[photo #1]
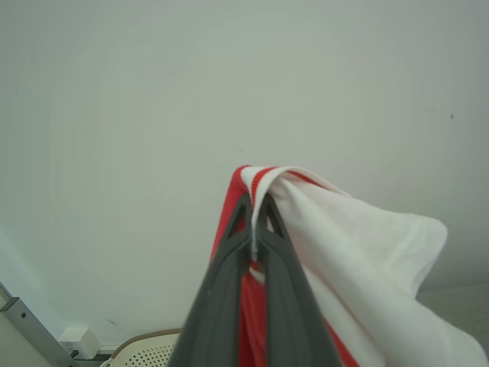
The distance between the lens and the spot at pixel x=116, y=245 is 50 centimetres.
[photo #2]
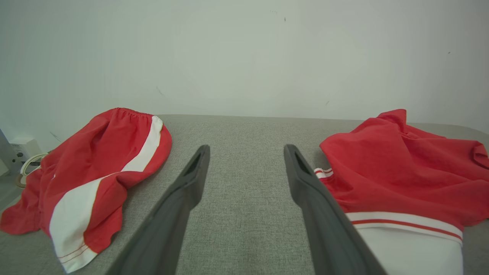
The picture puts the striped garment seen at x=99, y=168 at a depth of 24 centimetres.
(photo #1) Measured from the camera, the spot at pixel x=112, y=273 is 53 centimetres away.
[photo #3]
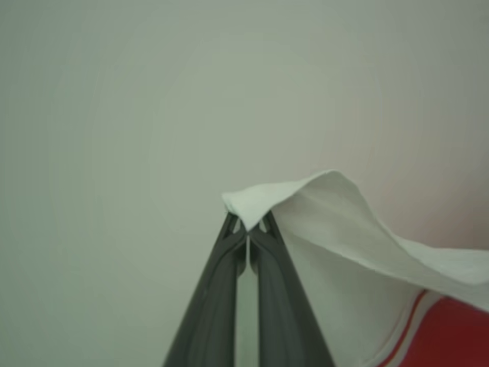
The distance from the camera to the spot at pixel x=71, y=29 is 29 centimetres.
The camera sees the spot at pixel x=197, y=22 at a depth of 32 centimetres.
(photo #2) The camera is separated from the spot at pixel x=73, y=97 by 60 centimetres.
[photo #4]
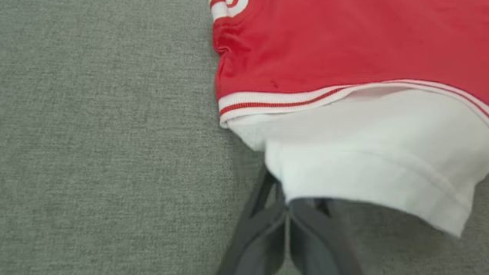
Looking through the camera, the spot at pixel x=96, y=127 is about 18 centimetres away.
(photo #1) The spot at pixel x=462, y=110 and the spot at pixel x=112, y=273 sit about 69 centimetres from each other.
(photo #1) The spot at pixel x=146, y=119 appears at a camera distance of 41 centimetres.
